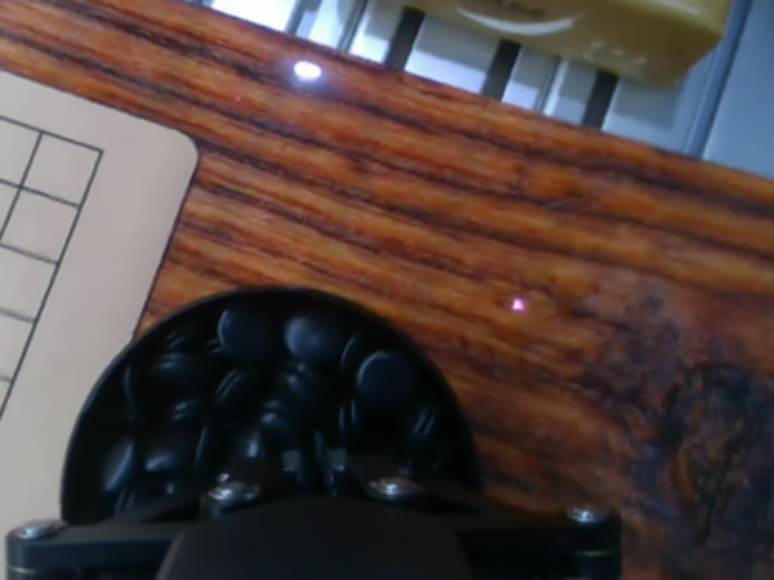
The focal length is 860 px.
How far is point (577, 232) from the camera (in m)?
0.323
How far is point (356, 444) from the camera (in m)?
0.271
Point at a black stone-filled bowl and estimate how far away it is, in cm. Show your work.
Location: (270, 371)
Opposite edges: (80, 414), (445, 382)
Apparent span = √((445 - 80)² + (414 - 382)²) = 366 px
Real span ≈ 11.3 cm
Depth = focal length × real span / apparent span = 860 × 11.3 / 366 = 26.6 cm
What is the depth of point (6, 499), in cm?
30.3
